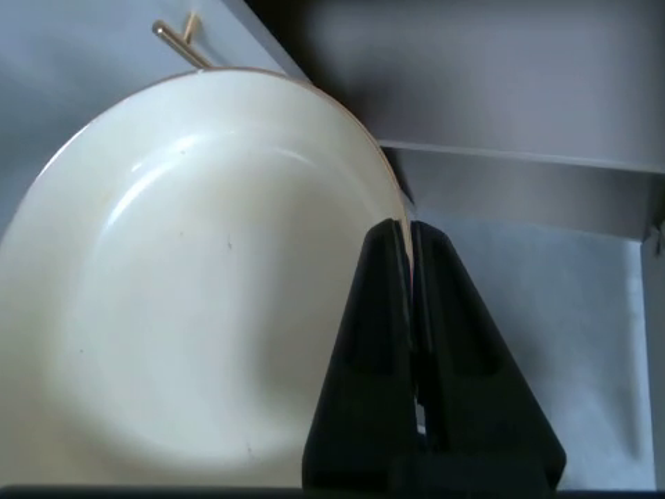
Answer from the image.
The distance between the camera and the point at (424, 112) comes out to 51.1 centimeters.
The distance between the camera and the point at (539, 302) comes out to 78.2 centimeters.
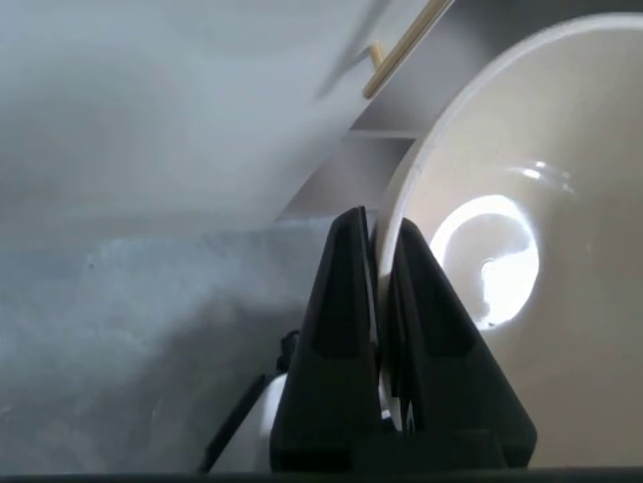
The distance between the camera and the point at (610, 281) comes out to 16.2 centimeters.
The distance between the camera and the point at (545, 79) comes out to 12.5 centimeters.
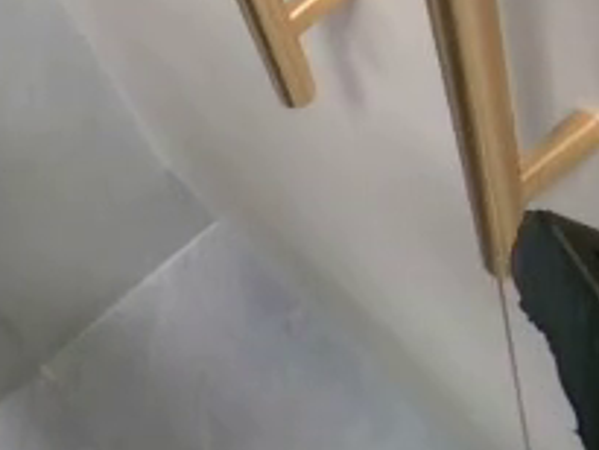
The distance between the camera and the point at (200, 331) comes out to 87.1 centimeters.
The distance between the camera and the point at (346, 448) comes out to 78.1 centimeters.
